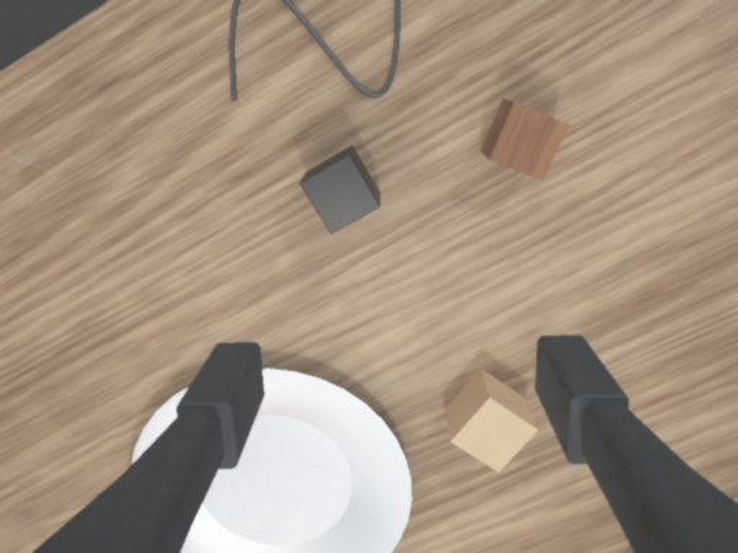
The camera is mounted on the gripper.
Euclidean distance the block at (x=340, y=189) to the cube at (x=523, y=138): 11.7 cm.
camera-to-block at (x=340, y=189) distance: 40.2 cm.
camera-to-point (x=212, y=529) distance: 53.6 cm.
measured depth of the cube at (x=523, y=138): 39.3 cm.
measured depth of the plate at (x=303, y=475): 51.9 cm.
